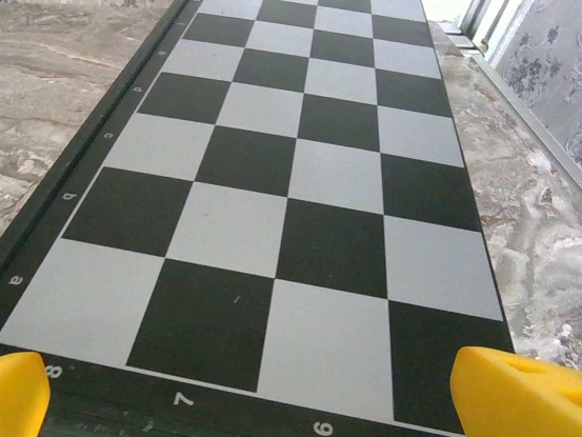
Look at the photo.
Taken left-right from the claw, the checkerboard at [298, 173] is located 22 mm to the right.
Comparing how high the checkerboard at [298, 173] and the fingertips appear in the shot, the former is higher.
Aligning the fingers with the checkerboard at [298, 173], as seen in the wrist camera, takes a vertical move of 11 mm up.
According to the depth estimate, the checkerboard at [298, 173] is 181 mm from the camera.
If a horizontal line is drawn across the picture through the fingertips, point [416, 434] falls below it.
